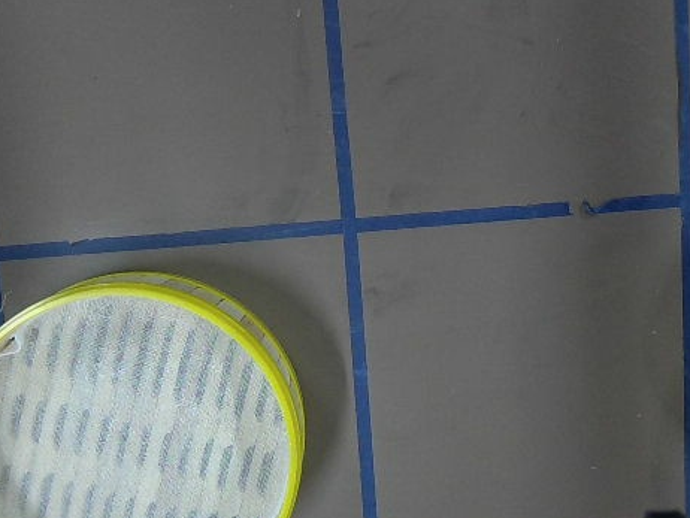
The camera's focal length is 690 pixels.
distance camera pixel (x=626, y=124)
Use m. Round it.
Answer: Roughly 0.47 m.
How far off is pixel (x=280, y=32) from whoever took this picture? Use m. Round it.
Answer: Roughly 0.46 m.
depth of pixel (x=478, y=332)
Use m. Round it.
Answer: Roughly 0.48 m.
